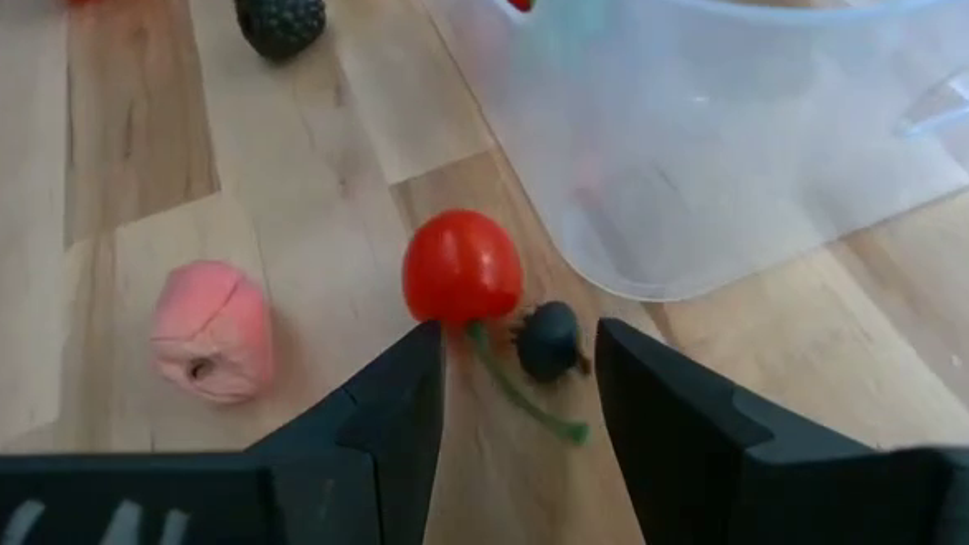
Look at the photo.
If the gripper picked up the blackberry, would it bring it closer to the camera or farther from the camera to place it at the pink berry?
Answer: closer
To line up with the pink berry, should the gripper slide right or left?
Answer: left
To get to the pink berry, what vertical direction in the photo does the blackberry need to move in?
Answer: down
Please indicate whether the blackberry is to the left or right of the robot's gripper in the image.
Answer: left
